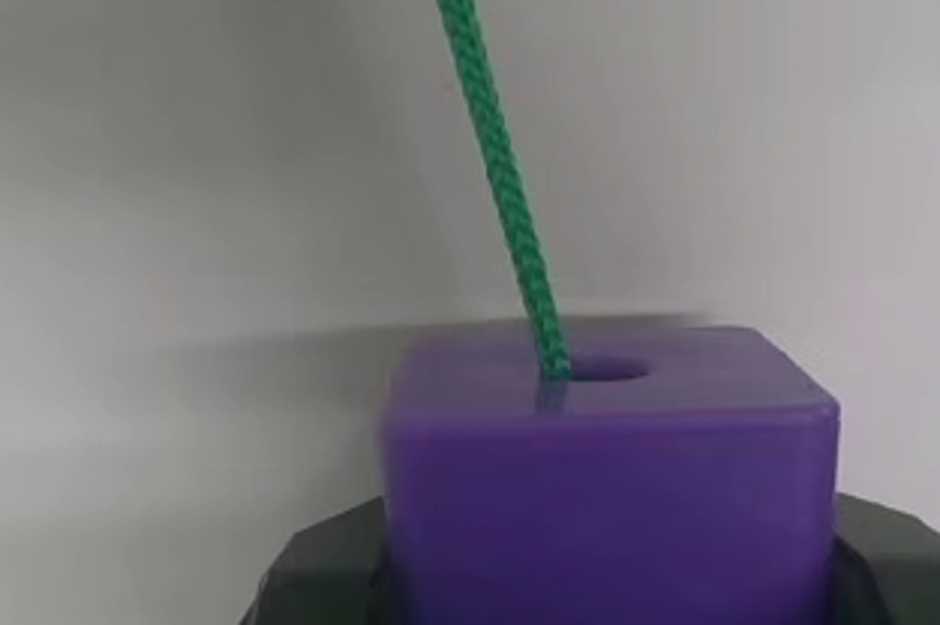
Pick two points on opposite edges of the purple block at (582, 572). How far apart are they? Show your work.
Physical span ≈ 2.8 cm
Edges: (396, 575), (825, 569)
Span in pixels = √((825 - 396)² + (575 - 569)²) = 429 px
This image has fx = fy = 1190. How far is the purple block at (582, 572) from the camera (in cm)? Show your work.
Depth = focal length · physical span / span in pixels = 1190 · 2.8 / 429 = 7.8 cm
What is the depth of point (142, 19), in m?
0.10
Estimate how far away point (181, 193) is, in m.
0.10
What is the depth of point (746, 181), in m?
0.10
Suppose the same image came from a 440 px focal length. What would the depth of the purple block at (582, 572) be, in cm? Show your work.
Depth = focal length · physical span / span in pixels = 440 · 2.8 / 429 = 2.9 cm
